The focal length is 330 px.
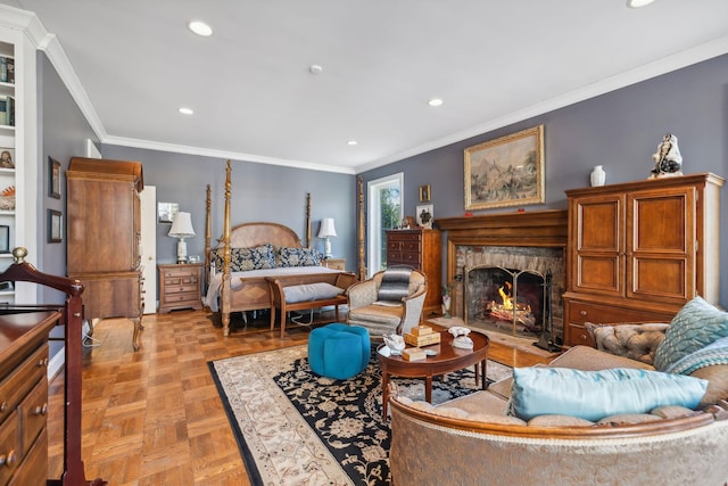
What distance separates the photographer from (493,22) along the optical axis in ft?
7.83

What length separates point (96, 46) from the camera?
269cm

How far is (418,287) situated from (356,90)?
2.21 m

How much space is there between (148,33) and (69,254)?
2.26m

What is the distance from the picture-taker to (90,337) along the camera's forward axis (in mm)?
3824

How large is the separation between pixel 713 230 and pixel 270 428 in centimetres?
360

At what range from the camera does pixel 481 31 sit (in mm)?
2496

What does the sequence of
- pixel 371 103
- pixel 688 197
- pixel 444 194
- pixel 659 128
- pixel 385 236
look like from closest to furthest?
1. pixel 688 197
2. pixel 659 128
3. pixel 371 103
4. pixel 444 194
5. pixel 385 236

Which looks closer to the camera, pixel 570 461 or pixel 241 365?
pixel 570 461

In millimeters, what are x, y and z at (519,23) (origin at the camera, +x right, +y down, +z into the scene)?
(1127, -1594, 2396)

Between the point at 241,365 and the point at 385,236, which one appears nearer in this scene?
the point at 241,365

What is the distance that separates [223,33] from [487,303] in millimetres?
4380

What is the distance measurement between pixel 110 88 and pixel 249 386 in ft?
11.0

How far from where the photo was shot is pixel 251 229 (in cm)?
621

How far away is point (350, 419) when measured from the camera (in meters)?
2.20

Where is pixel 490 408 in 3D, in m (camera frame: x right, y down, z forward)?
(0.59, 0.76, 1.53)

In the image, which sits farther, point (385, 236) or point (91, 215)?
point (385, 236)

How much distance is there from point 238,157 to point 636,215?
5815 millimetres

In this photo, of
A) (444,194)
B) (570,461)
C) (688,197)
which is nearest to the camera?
(570,461)

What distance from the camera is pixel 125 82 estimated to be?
10.9ft

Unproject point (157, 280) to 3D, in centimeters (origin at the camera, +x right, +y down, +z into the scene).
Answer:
(-337, 61, 539)

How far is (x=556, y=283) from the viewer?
12.3 ft

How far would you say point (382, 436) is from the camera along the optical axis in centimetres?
200
